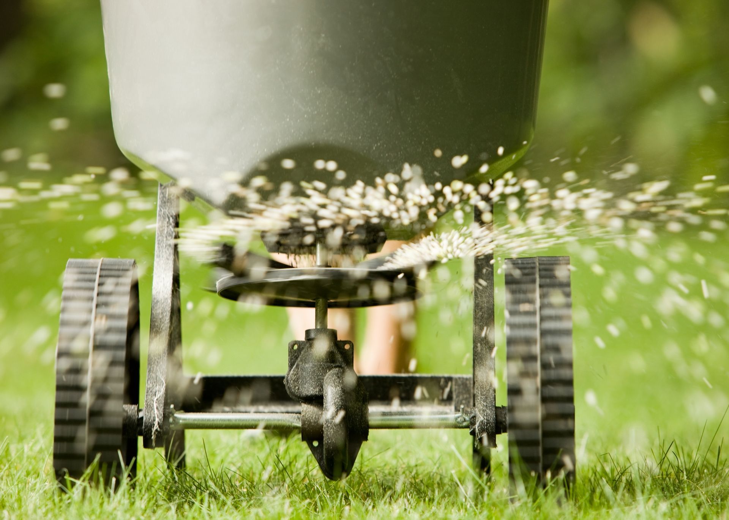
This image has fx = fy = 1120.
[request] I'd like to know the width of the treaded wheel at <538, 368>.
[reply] 6.3 centimetres
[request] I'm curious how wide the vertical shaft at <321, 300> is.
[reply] 1.0 centimetres
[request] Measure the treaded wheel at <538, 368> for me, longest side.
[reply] 22.0 centimetres
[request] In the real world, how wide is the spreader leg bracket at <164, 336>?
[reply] 3.2 centimetres
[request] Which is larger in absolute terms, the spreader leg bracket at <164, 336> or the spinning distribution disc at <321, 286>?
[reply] The spreader leg bracket
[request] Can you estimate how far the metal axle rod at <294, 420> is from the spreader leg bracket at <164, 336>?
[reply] 16.1 centimetres
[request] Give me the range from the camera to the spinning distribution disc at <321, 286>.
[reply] 117.7 centimetres
